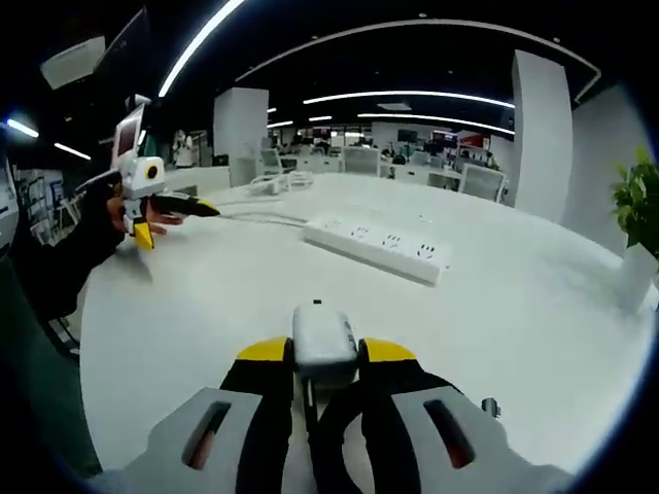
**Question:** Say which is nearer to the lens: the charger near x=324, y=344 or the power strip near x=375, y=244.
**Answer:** the charger

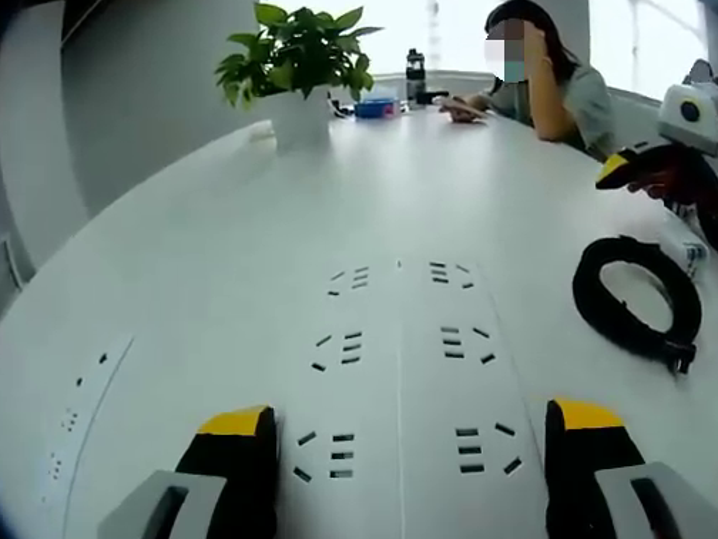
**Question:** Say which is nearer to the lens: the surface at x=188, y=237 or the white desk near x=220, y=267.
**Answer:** the white desk near x=220, y=267

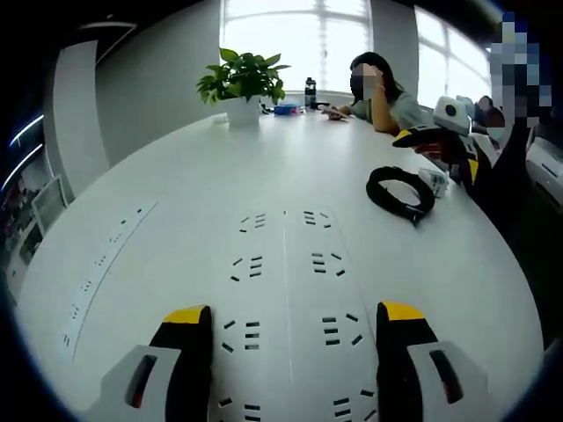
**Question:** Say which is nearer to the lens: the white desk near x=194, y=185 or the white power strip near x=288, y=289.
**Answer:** the white power strip

